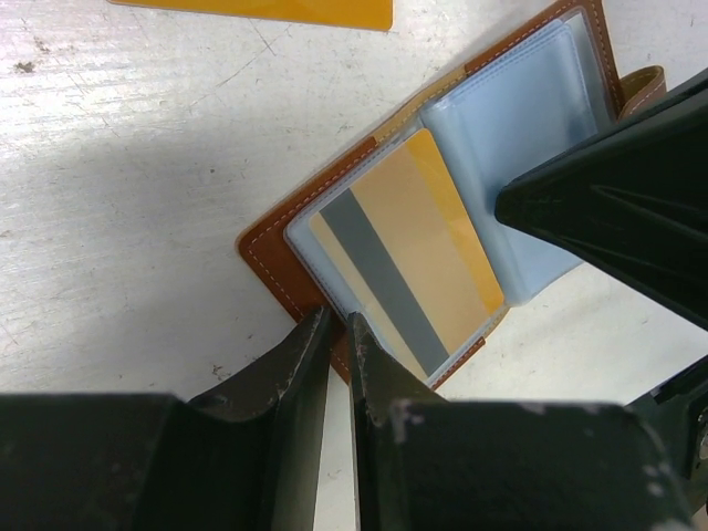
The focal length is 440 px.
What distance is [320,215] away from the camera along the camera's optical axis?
13.9 cm

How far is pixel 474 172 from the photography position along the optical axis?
0.526 feet

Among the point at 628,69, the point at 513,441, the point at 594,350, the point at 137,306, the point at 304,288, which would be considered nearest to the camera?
the point at 513,441

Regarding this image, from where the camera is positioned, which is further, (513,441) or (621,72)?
(621,72)

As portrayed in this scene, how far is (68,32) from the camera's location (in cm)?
10.4

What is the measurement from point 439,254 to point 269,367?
0.302ft

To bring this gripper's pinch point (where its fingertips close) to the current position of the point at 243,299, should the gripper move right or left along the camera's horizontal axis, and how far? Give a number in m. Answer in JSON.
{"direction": "left", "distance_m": 0.030}

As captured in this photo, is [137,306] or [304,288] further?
[304,288]

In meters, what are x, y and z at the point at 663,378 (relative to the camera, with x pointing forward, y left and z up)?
(0.297, -0.215, -0.075)

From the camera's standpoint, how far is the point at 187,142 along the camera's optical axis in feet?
0.402

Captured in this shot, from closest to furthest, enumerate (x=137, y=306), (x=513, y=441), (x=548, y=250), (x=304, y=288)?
1. (x=513, y=441)
2. (x=137, y=306)
3. (x=304, y=288)
4. (x=548, y=250)

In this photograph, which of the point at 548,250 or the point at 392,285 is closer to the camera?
the point at 392,285

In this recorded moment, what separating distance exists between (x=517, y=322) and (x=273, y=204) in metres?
0.134

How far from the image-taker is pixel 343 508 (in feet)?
0.597

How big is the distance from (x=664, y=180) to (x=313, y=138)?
0.101 m

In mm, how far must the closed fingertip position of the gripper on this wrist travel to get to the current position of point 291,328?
16

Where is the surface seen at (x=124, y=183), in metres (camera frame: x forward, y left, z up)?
(0.117, 0.062, 0.024)

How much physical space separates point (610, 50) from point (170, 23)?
171mm

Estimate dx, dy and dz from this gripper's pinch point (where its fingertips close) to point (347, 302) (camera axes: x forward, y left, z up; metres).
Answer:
(0.001, -0.004, 0.006)

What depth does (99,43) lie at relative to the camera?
0.108m

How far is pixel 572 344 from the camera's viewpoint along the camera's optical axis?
0.235 m

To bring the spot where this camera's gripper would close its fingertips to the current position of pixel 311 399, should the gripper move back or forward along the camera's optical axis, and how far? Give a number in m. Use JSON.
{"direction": "back", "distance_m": 0.039}

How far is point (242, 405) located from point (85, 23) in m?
0.102

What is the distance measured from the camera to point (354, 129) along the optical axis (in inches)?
5.75

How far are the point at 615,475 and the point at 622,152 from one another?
0.113 m

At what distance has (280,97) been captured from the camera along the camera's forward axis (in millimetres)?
132

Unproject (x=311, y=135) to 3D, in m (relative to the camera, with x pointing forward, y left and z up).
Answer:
(0.139, 0.013, 0.043)
